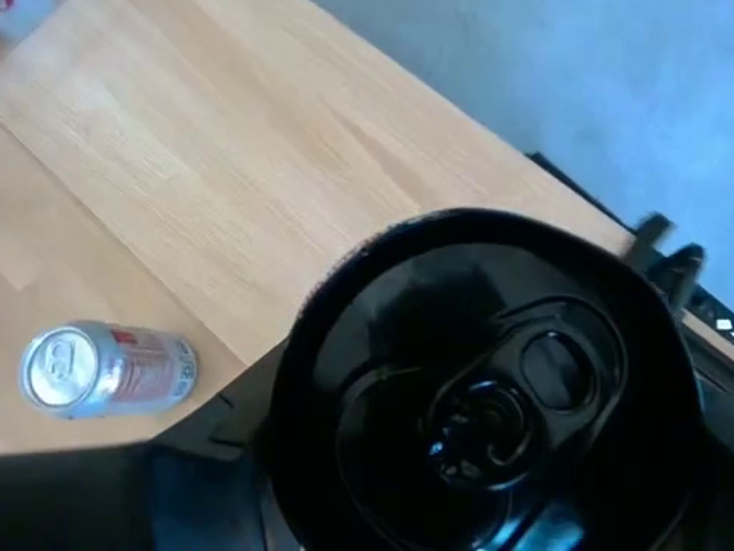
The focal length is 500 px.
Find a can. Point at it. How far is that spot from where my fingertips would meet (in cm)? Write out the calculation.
Where the fingertips would meet: at (449, 361), depth ≈ 10.9 cm
Can: at (101, 369), depth ≈ 31.2 cm
Ahead = object depth - fingertip depth = 31.2 - 10.9 = 20.3 cm
Right of the fingertips ≈ -20.0 cm
Down from the fingertips ≈ 4.0 cm
Straight-line distance = sqrt(ahead^2 + right^2 + down^2) = sqrt(20.3^2 + (-20.0)^2 + 4.0^2) = 28.8 cm
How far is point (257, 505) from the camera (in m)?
0.070
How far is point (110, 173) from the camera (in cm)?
48.1
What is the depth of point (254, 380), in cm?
8.2
